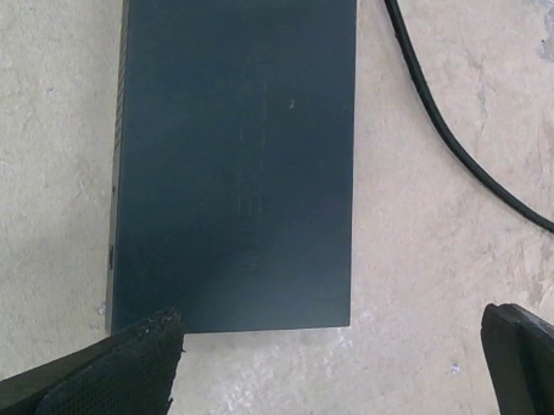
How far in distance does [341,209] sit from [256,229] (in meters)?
0.04

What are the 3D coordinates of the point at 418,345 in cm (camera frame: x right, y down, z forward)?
(7.8, 7.6, 27.7)

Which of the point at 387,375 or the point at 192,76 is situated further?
the point at 387,375

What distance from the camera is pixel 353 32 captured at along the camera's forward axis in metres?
0.25

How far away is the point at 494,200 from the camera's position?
0.31 m

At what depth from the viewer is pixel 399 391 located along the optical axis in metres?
0.27

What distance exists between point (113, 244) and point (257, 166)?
0.06 metres

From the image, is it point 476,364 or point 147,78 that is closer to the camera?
point 147,78

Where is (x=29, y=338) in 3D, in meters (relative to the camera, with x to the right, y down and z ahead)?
(-0.091, 0.050, 0.213)

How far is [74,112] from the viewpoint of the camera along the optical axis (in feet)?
0.74

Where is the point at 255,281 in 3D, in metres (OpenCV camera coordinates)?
(-0.008, 0.031, 0.220)

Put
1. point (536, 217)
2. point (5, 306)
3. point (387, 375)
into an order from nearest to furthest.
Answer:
point (5, 306) → point (387, 375) → point (536, 217)

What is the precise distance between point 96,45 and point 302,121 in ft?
0.29

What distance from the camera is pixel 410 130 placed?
28.7cm

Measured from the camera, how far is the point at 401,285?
0.28 metres

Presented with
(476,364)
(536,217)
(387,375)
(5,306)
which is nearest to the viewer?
(5,306)

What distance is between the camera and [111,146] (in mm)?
229

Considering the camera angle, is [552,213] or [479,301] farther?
[552,213]

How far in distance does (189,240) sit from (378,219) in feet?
0.35

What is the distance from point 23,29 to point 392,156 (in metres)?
0.17

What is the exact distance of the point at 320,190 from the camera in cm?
23.5

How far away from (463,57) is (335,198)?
14.1 centimetres

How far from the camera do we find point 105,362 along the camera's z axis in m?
0.10
